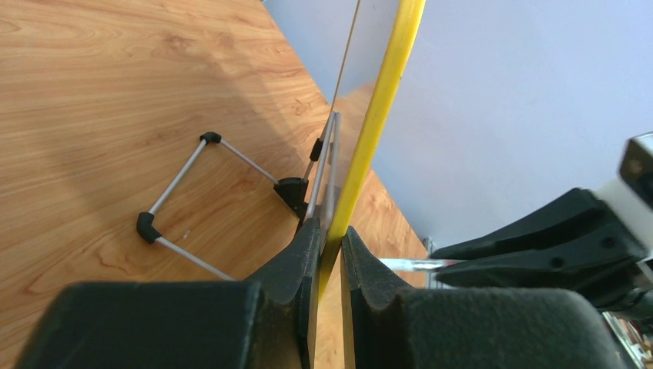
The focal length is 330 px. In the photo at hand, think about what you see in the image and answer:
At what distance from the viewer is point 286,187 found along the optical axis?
400 millimetres

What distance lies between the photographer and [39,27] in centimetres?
26.1

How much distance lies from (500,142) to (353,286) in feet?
2.457

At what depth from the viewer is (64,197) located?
21.7cm

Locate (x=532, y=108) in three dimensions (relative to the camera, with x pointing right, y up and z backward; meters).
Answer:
(0.414, 0.164, -0.682)

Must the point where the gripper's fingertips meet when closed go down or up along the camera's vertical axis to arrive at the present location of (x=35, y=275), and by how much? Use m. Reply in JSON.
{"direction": "down", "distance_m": 0.031}

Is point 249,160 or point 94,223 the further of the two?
point 249,160

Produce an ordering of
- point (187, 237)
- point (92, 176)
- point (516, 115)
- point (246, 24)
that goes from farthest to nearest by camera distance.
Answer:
point (516, 115) → point (246, 24) → point (187, 237) → point (92, 176)

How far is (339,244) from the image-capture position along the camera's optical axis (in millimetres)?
124

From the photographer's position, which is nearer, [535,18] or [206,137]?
[206,137]

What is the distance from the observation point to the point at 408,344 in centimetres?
3.2

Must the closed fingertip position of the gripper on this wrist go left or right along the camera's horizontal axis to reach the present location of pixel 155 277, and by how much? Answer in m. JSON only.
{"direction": "left", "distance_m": 0.128}

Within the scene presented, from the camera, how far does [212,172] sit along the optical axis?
340 mm

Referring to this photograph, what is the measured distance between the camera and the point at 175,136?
323 millimetres

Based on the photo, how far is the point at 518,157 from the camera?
72.1cm

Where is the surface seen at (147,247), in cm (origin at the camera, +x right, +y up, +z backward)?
(-13.8, -4.4, -24.7)

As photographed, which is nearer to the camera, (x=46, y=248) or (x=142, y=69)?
(x=46, y=248)

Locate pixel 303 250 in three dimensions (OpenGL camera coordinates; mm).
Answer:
(-9, -20, -104)

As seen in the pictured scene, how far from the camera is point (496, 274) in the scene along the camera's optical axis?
0.236m

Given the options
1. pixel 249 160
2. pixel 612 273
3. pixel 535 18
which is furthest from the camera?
pixel 535 18

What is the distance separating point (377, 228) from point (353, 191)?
0.515m

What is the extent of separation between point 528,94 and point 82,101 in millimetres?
741

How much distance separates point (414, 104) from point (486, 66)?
162 millimetres

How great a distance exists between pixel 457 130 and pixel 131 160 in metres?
0.654

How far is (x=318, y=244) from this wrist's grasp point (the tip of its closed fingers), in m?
0.032

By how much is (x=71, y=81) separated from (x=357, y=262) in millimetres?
289

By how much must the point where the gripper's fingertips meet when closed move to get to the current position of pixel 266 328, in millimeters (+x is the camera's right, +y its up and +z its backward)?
(-7, 2, 110)
